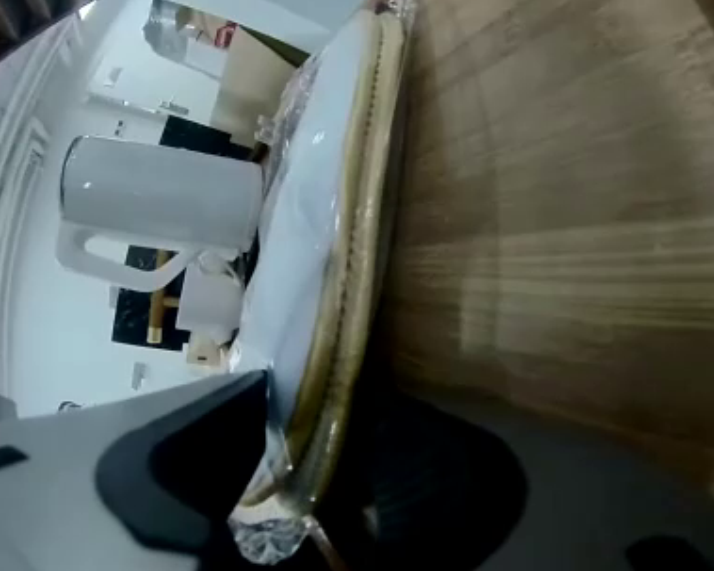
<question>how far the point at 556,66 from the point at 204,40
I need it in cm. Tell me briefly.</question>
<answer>The estimated distance from the point at 204,40 to the point at 556,66 is 143.8 centimetres.</answer>
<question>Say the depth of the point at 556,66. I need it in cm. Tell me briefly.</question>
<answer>Relative to the camera, the point at 556,66 sits at a depth of 6.0 centimetres.</answer>
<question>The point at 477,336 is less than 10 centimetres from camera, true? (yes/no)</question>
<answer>yes</answer>
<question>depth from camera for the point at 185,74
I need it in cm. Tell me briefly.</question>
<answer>In camera coordinates, the point at 185,74 has a depth of 232.5 centimetres.</answer>
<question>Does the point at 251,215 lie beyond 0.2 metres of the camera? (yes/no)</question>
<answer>yes</answer>
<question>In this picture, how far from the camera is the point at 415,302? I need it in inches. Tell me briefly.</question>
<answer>From where the picture was taken, the point at 415,302 is about 4.3 inches away.</answer>
